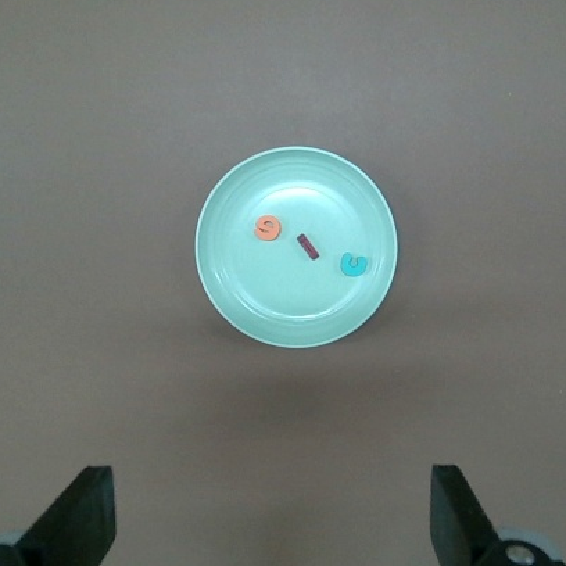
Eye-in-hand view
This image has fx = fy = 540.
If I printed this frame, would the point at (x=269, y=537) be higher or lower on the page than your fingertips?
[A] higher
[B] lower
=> [B] lower
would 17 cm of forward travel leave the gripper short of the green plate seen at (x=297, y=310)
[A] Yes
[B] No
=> [A] Yes
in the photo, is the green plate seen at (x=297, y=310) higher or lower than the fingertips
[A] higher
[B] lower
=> [A] higher
